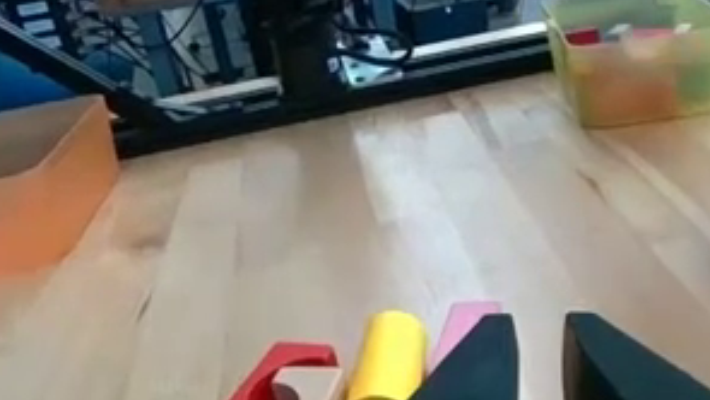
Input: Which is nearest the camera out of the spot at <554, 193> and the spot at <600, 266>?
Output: spot at <600, 266>
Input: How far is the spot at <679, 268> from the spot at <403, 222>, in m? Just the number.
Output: 0.184
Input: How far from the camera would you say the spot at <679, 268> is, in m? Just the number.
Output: 0.396
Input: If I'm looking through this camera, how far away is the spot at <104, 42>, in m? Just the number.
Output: 2.063
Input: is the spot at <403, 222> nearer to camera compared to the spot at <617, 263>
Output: No
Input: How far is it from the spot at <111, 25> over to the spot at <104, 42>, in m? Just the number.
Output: 0.045
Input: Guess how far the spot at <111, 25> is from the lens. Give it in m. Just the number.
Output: 2.062
